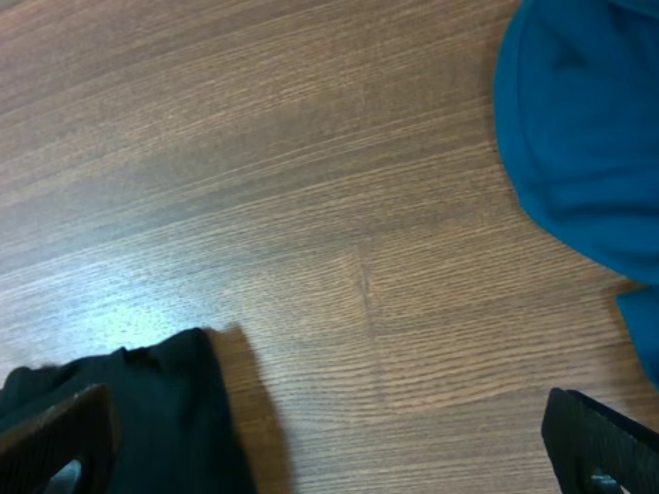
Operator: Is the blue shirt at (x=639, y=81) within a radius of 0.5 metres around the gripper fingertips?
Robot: yes
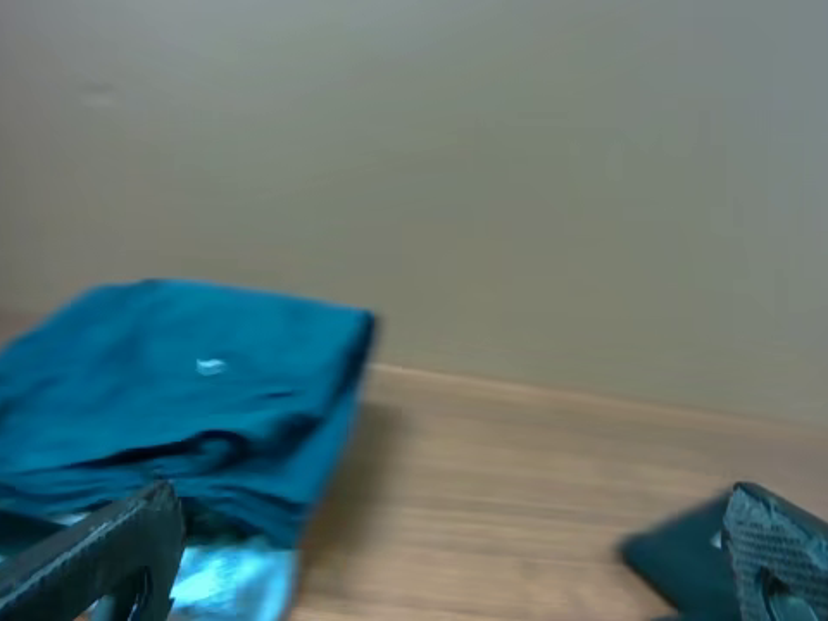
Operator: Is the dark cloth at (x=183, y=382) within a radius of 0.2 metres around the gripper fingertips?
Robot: no
